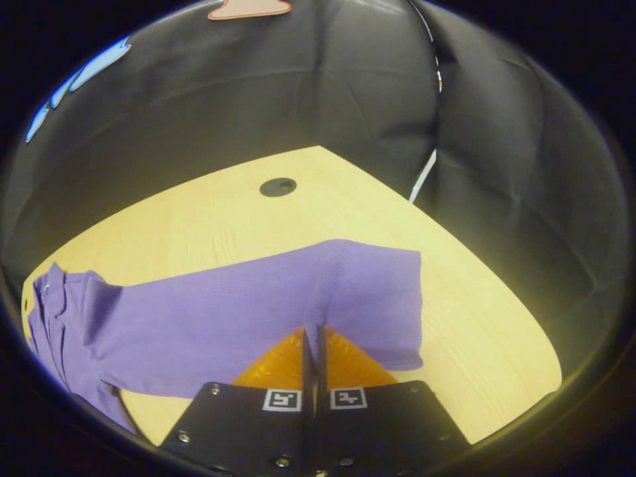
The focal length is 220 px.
Input: What is the depth separation between the spot at pixel (375, 310) and the light wooden table at (233, 218), the farther of the two in millimetres?
Output: Roughly 92 mm.
Input: What is the depth separation between the spot at pixel (423, 297) and the spot at pixel (446, 104), the farther of the two in millimetres?
Output: Roughly 150 mm.
Input: What is the depth separation between the spot at pixel (438, 262) and the spot at pixel (372, 119), the farther of the two in millimetres?
Output: Roughly 200 mm.
Input: What is the depth separation between the spot at pixel (138, 285) and the spot at pixel (471, 165), the farther of the two in millimetres?
Output: Roughly 152 mm.
